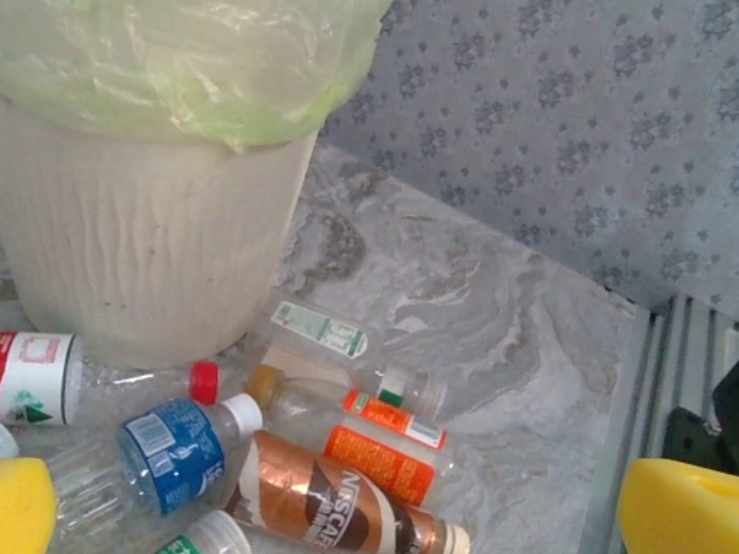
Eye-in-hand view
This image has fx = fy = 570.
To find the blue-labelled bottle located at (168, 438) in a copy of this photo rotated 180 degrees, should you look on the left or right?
right
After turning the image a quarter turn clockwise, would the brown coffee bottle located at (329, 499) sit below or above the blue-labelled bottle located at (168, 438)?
below
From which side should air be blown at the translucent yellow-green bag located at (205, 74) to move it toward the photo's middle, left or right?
left
